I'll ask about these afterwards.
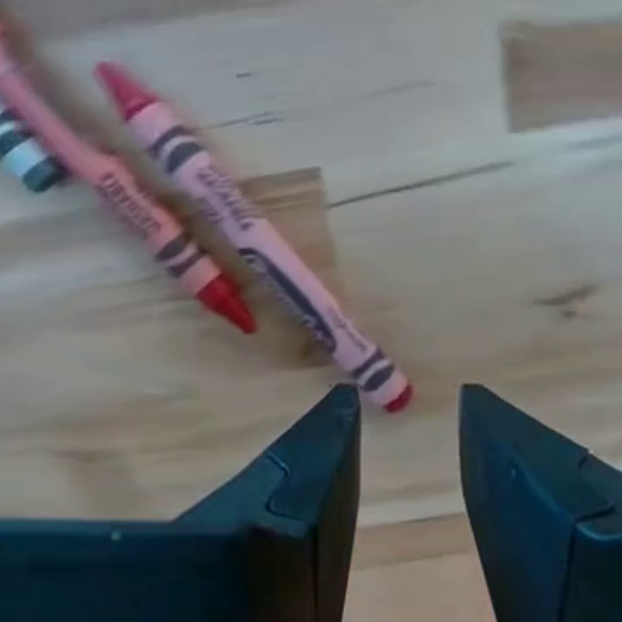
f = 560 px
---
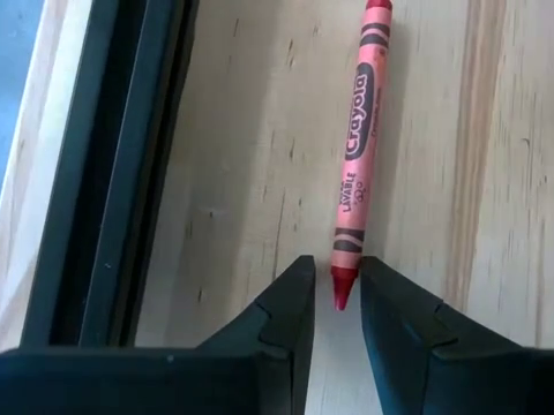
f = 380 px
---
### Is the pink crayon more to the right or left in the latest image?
Right.

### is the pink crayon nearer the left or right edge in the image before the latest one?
Left.

